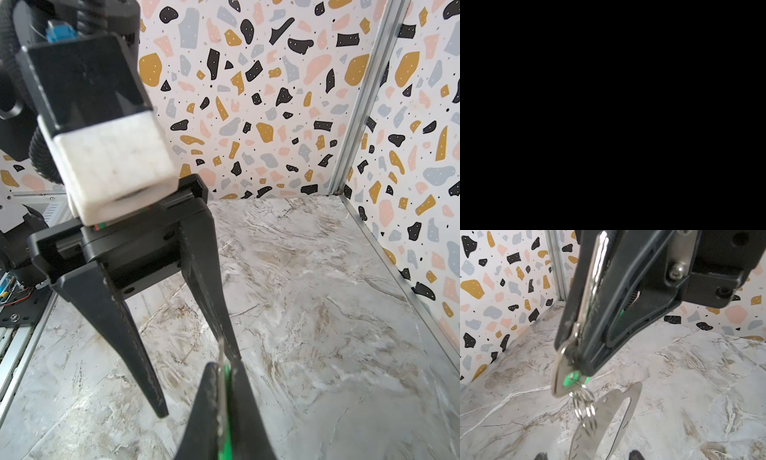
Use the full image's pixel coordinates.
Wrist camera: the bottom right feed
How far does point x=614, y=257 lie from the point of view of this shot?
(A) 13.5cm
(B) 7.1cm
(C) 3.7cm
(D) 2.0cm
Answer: (B) 7.1cm
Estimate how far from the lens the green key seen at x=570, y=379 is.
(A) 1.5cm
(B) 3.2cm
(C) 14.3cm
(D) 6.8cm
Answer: (D) 6.8cm
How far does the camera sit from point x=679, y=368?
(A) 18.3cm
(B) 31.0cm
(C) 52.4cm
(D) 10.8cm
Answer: (C) 52.4cm
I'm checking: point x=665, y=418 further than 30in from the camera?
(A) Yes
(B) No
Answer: (B) No
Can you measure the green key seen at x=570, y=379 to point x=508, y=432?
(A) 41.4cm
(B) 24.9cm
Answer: (A) 41.4cm
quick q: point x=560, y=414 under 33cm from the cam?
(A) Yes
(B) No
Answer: (B) No
